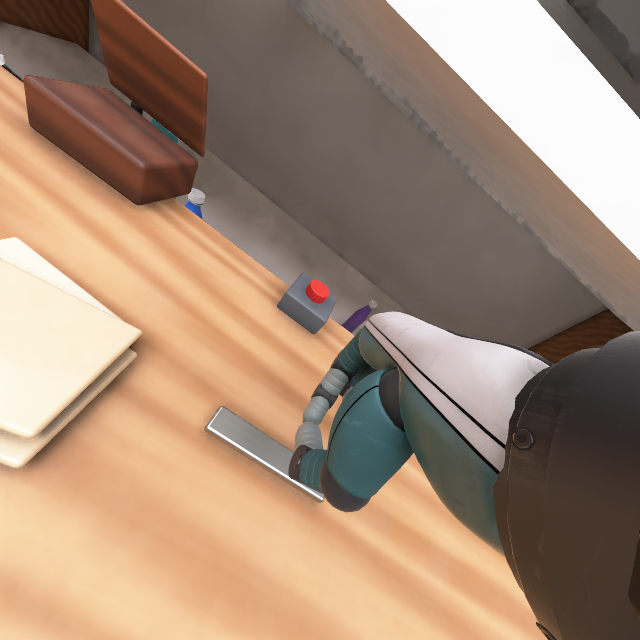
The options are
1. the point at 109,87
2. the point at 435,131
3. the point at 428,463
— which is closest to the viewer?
the point at 428,463

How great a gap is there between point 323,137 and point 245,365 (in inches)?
46.56

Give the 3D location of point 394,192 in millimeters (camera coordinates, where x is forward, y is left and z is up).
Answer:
(1129, -329, 563)

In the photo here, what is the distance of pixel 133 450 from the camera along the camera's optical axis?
0.161 m

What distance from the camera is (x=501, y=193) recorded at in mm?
638

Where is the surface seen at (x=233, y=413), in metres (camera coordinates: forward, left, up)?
(0.201, 0.068, -0.074)

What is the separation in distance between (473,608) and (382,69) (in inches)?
29.79

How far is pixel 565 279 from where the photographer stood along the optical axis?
1131 millimetres

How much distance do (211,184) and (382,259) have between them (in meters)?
0.842

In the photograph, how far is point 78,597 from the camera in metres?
0.119

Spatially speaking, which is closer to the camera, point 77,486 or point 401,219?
point 77,486

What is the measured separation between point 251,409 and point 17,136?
1.160ft

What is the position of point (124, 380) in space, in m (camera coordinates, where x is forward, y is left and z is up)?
(0.180, 0.138, -0.043)

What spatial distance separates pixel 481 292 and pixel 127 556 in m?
1.466

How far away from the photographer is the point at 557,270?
1121 millimetres

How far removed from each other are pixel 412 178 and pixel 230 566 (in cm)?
127.2

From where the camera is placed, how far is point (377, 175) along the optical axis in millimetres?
1111

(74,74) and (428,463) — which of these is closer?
(428,463)

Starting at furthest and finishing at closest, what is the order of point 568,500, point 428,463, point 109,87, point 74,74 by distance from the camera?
point 109,87 > point 74,74 > point 428,463 > point 568,500

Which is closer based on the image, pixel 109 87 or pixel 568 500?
pixel 568 500

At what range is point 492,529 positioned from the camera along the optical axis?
0.050 m

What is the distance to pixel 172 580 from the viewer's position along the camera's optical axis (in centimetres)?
13.8

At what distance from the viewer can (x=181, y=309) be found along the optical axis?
23.9cm
